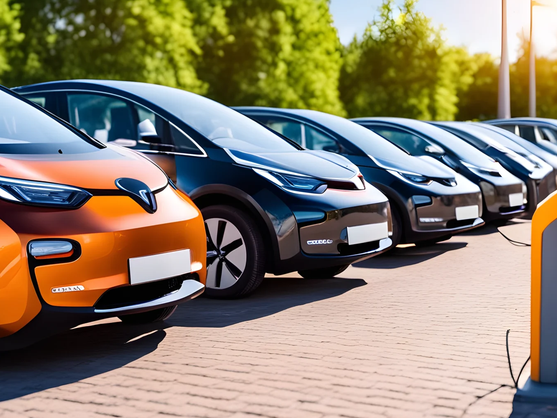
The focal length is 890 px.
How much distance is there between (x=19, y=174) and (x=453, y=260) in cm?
561

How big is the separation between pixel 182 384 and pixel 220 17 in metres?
45.9

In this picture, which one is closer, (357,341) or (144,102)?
(357,341)

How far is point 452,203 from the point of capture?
9.10m

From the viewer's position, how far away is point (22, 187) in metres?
4.23

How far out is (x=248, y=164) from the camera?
21.7 ft

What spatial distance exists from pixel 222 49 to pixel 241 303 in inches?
1737

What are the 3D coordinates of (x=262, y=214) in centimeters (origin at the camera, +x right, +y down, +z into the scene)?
(-12, 4, 645)

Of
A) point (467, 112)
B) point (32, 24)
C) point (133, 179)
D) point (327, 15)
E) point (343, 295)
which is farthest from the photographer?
point (467, 112)

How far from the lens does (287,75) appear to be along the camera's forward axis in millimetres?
50235

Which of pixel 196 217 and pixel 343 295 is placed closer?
pixel 196 217

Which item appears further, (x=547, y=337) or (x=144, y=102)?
(x=144, y=102)

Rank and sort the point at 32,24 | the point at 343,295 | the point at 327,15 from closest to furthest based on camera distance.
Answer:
1. the point at 343,295
2. the point at 32,24
3. the point at 327,15

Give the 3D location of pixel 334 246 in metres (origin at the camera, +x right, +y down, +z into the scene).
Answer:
(0.42, 0.27, 6.63)

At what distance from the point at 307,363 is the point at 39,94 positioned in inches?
155

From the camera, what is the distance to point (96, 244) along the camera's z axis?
14.1 ft

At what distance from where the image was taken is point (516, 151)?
13300 millimetres

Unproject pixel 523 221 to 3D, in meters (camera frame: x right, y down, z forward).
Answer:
(3.49, 0.18, 12.95)

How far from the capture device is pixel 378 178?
29.5 ft

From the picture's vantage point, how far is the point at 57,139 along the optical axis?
5.08 m

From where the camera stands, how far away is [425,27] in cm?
3826

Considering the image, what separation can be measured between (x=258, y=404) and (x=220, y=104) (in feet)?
13.9

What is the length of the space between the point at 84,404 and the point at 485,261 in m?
5.68
